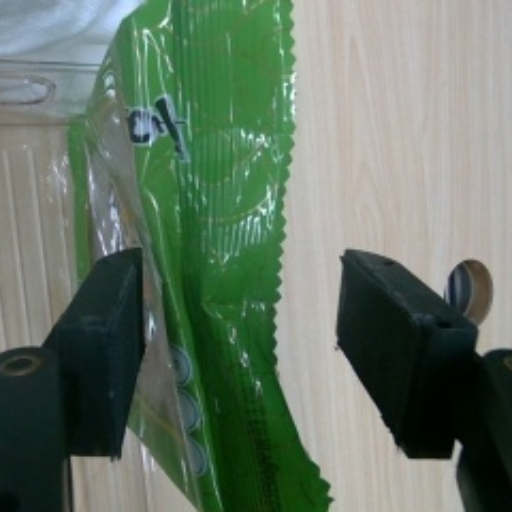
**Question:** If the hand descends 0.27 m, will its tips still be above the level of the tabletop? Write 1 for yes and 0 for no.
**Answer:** 0

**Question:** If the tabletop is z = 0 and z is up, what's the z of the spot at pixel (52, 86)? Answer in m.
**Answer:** Approximately 0.024 m

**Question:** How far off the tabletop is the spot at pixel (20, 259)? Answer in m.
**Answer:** Approximately 0.000 m

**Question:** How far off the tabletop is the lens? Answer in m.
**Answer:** Approximately 0.222 m

